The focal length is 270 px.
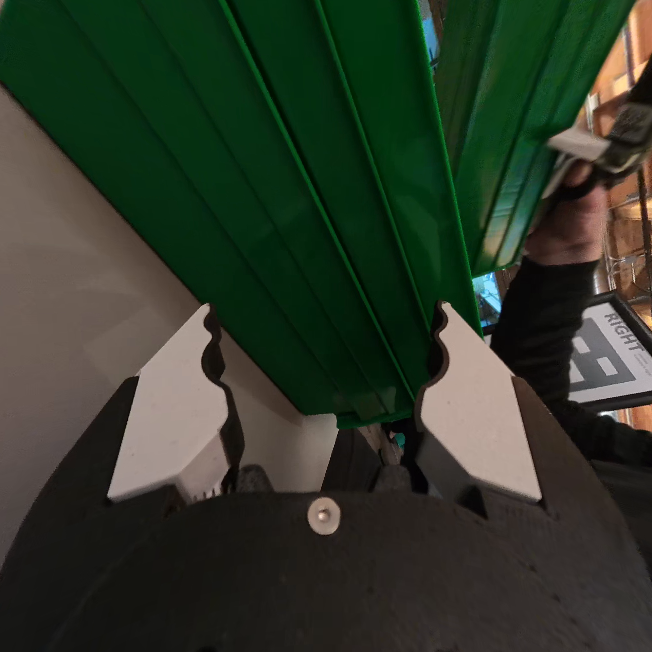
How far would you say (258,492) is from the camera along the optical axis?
0.172 feet

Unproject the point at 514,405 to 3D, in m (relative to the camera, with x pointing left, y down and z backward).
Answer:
(-0.051, 0.022, -0.075)

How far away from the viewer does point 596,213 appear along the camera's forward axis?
305 mm

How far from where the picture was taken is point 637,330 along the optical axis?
1.879ft

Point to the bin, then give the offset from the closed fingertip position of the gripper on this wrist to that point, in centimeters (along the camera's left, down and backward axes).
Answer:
(247,176), offset (3.5, -5.1, 3.1)

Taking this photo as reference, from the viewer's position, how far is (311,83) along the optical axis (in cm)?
9.7

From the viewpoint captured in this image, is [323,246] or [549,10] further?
[549,10]

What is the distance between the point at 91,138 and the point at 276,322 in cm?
12.1

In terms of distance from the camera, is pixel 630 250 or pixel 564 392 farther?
pixel 630 250

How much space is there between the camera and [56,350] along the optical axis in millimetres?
104

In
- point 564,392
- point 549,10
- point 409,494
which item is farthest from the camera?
point 564,392

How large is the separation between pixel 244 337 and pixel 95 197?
107 mm

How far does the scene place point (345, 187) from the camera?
0.12 meters

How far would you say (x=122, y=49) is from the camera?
99mm

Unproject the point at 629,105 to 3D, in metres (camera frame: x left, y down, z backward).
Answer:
(-0.327, -0.238, -0.295)

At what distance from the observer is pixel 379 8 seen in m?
0.08

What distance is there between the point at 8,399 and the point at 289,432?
0.17 meters

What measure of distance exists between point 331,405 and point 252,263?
0.14 m
